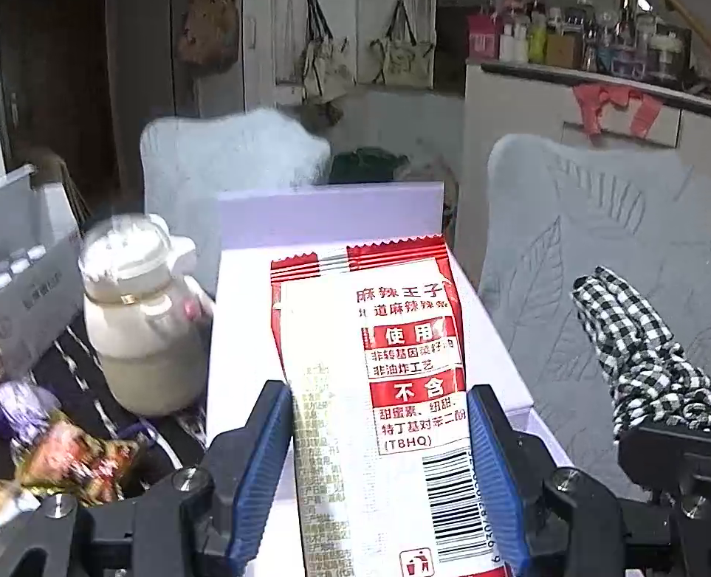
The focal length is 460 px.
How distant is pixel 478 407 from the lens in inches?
4.21

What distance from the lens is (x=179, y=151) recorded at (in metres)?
0.649

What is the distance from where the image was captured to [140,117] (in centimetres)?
296.7

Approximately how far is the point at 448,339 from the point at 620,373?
2.07 inches

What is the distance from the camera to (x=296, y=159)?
44.4 cm

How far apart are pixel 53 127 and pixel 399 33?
2667 millimetres

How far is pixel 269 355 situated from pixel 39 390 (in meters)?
0.237

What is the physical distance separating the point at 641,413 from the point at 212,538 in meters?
0.108

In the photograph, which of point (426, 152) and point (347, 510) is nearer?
point (347, 510)

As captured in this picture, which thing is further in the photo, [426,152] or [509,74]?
[426,152]

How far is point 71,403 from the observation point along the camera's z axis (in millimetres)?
370

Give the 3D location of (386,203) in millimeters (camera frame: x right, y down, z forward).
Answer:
(30, -83, 438)

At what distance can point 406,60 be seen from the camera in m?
2.194

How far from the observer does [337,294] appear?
139 mm

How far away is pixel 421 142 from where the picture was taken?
6.914 feet

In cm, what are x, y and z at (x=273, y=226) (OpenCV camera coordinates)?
(-7.9, -5.9, 42.7)

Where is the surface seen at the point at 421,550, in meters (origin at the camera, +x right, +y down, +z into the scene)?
(0.016, 0.065, 0.098)

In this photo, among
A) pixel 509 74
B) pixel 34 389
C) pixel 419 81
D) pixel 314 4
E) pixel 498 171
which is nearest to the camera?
pixel 34 389

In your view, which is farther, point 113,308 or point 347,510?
point 113,308

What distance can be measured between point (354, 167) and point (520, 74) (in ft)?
2.812

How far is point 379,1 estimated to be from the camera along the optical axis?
1998 mm

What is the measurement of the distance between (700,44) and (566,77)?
0.616 m

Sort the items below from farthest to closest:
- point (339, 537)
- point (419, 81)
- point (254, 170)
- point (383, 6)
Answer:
1. point (419, 81)
2. point (383, 6)
3. point (254, 170)
4. point (339, 537)
